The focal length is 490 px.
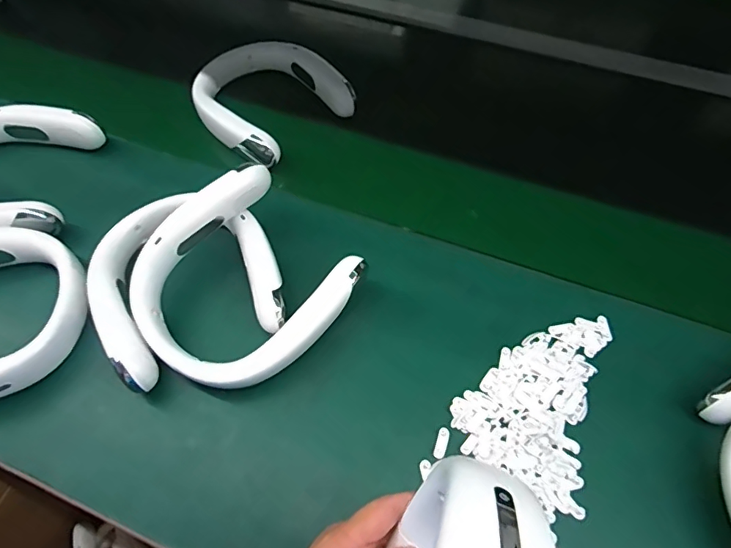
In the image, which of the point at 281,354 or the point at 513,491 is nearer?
the point at 513,491

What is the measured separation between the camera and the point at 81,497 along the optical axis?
44.4 cm

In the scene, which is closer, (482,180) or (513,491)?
(513,491)

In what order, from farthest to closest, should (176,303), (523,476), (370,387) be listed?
(176,303) > (370,387) > (523,476)

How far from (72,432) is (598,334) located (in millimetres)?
532

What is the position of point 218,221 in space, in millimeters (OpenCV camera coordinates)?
(-155, -56, 511)

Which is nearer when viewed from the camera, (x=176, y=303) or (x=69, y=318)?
(x=69, y=318)

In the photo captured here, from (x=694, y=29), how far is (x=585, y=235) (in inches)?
42.62

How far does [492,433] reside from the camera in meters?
0.455

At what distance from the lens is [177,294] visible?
0.543 m

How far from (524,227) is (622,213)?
11.8cm

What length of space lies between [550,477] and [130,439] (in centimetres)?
39.1

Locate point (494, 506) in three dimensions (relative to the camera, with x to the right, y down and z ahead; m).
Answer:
(0.053, 0.095, 0.201)

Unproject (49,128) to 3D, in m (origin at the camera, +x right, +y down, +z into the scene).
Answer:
(-0.407, -0.188, 0.624)

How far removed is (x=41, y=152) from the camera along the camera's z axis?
65.3cm

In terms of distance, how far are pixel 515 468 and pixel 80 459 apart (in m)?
0.402

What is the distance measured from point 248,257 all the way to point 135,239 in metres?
0.139

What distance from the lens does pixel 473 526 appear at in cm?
18.9

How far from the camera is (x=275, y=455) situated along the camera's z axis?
45.2cm

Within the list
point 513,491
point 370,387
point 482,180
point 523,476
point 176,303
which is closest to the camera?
point 513,491

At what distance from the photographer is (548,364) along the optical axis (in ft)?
1.611

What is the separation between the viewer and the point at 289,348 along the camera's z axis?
0.457m

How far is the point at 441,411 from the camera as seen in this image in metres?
0.469
